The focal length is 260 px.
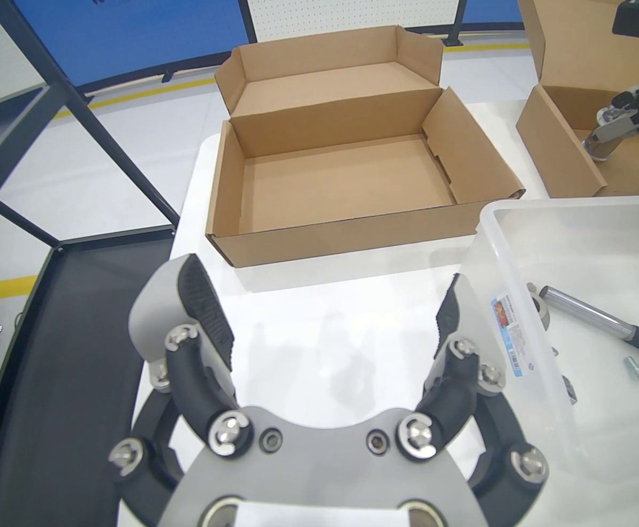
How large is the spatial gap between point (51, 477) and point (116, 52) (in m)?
2.31

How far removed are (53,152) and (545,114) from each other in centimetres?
224.3

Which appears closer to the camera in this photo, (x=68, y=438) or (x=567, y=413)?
(x=567, y=413)

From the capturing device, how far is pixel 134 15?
139.4cm

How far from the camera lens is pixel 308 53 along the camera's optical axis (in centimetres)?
47.0

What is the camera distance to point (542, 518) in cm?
17.4

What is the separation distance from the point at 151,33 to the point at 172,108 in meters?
0.54

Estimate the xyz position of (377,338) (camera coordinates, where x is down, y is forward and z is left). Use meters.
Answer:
(0.076, 0.260, -0.058)

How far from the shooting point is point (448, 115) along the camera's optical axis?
1.119ft

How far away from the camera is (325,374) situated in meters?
0.25

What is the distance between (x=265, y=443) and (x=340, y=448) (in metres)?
0.02

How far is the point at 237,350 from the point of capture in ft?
0.86

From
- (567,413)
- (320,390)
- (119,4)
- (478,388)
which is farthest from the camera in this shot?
(119,4)

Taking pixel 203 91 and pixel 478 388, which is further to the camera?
pixel 203 91

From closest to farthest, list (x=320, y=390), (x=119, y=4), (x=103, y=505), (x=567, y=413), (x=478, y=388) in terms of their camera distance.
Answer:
(x=478, y=388)
(x=567, y=413)
(x=320, y=390)
(x=103, y=505)
(x=119, y=4)

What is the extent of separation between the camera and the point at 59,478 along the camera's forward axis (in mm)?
328

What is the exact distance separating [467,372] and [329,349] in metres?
0.20

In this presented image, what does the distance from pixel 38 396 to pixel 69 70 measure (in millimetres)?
2313

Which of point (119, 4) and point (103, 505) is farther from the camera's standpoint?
point (119, 4)

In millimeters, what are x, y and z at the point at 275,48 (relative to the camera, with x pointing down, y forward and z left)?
(-402, 460, 81)

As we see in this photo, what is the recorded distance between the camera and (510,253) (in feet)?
0.62

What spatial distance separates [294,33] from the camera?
1030 millimetres

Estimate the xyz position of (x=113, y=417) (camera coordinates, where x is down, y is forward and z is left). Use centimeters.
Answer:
(24.9, 38.0, 33.3)
